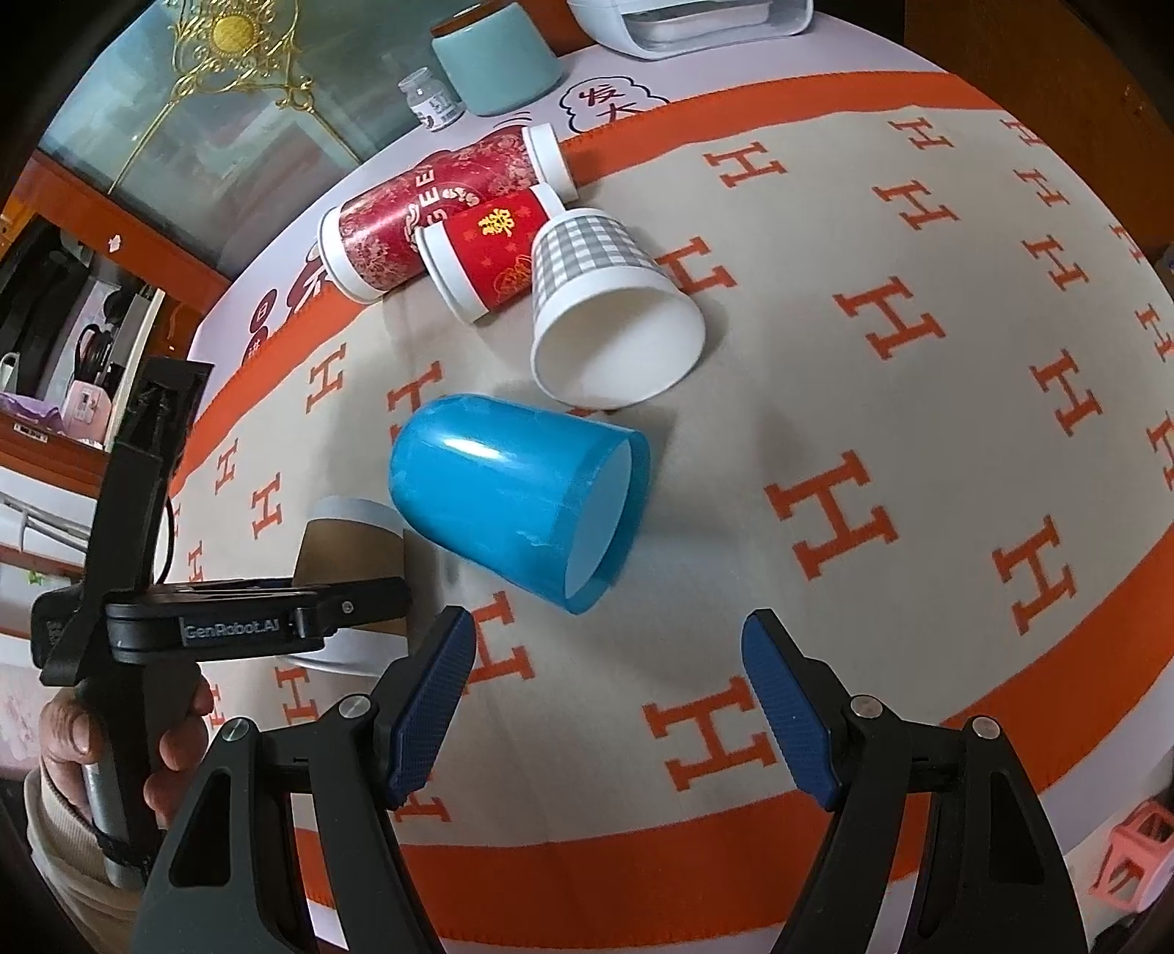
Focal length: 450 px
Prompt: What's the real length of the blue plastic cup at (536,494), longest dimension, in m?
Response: It's about 0.116 m long.

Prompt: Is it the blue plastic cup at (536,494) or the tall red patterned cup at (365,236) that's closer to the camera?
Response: The blue plastic cup is nearer.

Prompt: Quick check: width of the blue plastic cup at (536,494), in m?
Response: 0.065 m

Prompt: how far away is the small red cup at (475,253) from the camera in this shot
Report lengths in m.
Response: About 0.204 m.

